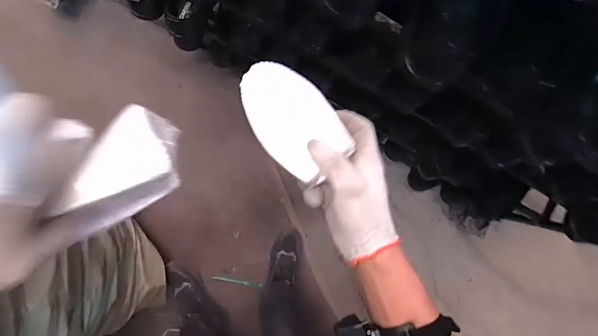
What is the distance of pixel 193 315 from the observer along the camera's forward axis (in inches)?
46.63

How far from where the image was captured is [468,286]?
1509 mm

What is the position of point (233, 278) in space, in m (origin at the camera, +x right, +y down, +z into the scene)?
(-0.224, 0.377, 1.323)

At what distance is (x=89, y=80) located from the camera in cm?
126.7

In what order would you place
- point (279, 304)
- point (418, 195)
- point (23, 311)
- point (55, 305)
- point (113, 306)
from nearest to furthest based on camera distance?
point (23, 311) → point (55, 305) → point (113, 306) → point (279, 304) → point (418, 195)

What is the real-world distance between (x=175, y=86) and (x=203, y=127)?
154 millimetres

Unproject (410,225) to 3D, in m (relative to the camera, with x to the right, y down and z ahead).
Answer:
(0.433, 0.222, 1.505)

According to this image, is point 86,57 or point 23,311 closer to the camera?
point 23,311

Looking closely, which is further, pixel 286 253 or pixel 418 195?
pixel 418 195

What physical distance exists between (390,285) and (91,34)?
1233 mm

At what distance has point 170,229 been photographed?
1.276 meters

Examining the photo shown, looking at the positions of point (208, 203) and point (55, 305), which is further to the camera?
point (208, 203)

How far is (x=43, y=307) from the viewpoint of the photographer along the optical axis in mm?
680

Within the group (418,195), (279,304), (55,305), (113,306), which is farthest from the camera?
(418,195)

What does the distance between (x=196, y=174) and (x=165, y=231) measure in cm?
21.1

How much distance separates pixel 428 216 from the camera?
149.3 cm

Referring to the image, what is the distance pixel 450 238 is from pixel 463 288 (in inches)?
8.26

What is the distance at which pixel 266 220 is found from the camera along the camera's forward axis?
1310mm

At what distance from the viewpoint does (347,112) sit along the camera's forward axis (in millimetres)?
443

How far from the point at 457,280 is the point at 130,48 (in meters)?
1.450

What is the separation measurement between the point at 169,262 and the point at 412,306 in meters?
1.004

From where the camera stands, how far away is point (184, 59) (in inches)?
47.36

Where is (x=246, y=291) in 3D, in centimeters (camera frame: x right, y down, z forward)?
(-17.7, 42.0, 132.2)
